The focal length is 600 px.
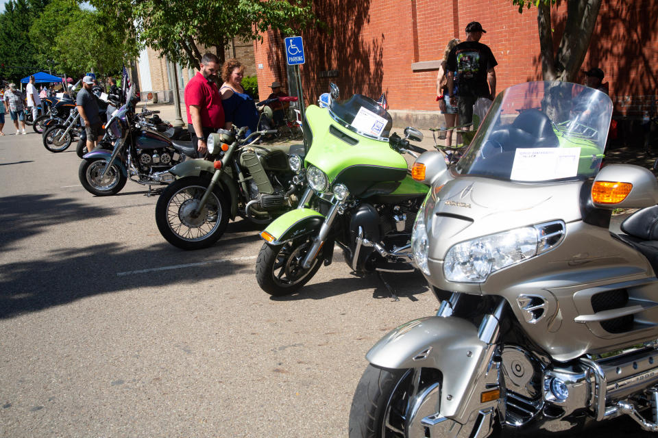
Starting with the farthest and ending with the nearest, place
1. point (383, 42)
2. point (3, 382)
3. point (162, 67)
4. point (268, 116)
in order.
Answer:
point (162, 67), point (383, 42), point (268, 116), point (3, 382)

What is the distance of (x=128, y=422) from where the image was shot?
3.11 meters

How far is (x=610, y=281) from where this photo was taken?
2318 mm

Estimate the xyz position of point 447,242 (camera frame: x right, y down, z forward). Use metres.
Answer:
(0.45, 0.09, 2.28)

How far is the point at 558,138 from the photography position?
8.13 feet

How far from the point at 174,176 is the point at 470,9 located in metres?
9.09

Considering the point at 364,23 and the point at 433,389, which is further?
the point at 364,23

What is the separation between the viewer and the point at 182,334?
4207 millimetres

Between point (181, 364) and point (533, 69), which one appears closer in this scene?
point (181, 364)

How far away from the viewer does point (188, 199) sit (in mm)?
6176

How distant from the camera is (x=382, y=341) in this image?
89.9 inches

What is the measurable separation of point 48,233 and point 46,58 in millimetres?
69745

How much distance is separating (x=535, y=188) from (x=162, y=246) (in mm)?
5124

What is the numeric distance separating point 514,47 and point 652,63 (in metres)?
3.00

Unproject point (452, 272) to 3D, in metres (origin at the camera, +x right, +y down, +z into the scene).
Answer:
(0.47, 0.20, 2.26)

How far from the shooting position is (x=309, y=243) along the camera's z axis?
4.58 m

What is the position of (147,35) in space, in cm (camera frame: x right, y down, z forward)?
(-411, -417, 1352)

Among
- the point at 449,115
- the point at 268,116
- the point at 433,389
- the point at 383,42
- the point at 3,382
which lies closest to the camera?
the point at 433,389

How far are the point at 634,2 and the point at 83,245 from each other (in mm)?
9063

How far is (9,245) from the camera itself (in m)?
6.93

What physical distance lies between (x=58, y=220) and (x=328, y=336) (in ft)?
18.3

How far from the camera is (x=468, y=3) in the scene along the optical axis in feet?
43.1

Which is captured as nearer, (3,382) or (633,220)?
(633,220)
